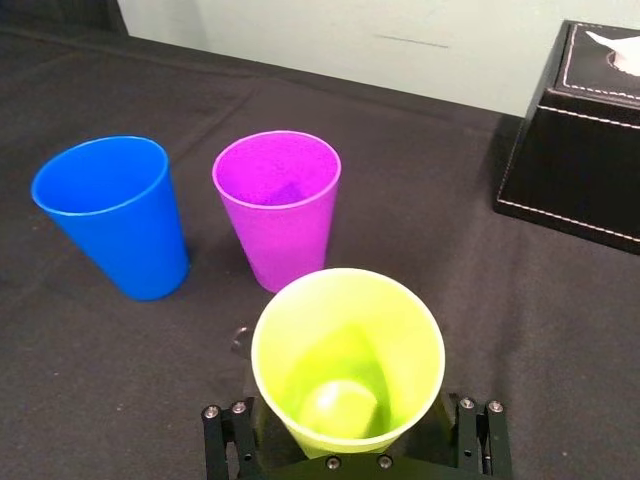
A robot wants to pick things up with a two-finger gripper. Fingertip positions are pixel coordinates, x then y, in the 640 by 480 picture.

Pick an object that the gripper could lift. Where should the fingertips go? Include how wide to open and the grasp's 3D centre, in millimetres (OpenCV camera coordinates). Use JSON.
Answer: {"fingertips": [[41, 249], [197, 186]], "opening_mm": 85, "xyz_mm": [-109, -17, 215]}

